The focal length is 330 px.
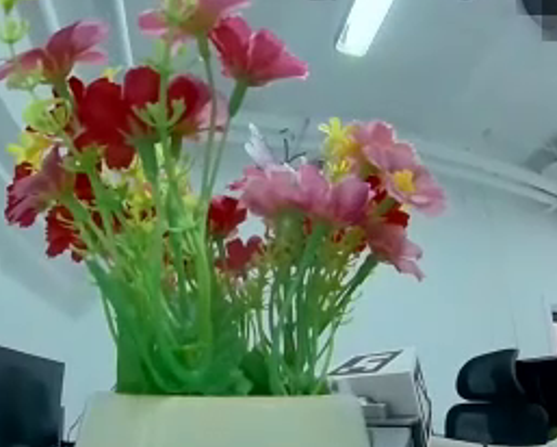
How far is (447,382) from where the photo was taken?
1.85 m

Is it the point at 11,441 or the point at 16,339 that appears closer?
the point at 11,441

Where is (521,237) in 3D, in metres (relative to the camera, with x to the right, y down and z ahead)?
(2.079, -0.004, 2.611)

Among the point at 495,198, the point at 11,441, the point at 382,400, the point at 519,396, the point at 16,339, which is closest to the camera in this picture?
the point at 382,400

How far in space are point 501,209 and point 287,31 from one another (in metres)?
2.21

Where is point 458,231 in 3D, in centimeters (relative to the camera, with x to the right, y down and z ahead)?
(135.1, -0.2, 242.1)

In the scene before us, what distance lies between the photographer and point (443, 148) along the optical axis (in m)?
2.58

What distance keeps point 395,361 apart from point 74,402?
1837 mm

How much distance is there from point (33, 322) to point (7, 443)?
728mm

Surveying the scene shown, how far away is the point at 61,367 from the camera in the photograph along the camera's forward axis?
1.02 m

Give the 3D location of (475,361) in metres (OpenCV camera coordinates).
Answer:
(0.730, 0.444, 1.039)

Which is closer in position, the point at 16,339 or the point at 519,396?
the point at 519,396

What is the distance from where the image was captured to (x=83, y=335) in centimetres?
157.0

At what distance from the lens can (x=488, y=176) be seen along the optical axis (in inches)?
105.70

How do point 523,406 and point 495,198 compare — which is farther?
point 495,198

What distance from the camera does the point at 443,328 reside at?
2016 mm

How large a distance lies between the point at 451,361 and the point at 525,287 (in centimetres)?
106.0

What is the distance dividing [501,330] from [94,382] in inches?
109.33

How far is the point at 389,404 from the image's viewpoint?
0.20 metres

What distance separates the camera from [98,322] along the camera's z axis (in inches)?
64.44

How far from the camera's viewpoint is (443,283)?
2.17 metres

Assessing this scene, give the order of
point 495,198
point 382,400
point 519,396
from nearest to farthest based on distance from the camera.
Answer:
1. point 382,400
2. point 519,396
3. point 495,198

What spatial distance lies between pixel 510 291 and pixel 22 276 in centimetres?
315.1
